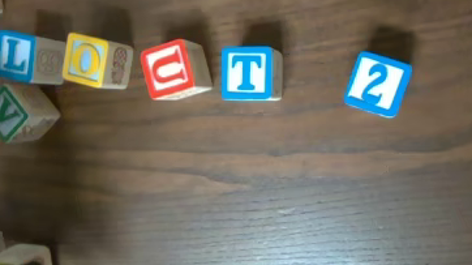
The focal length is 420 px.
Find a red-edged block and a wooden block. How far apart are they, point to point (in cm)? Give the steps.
Red-edged block: at (175, 68), depth ~ 25.3 cm
Wooden block: at (97, 58), depth ~ 26.4 cm
Gap across the image ~ 5.3 cm
Depth gap = 26.4 - 25.3 = 1.1 cm
Distance = sqrt(gap across the image**2 + depth gap**2) = sqrt(5.3**2 + 1.1**2) = 5.4 cm
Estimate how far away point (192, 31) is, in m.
0.280
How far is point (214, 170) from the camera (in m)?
0.289
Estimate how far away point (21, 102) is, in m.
0.282
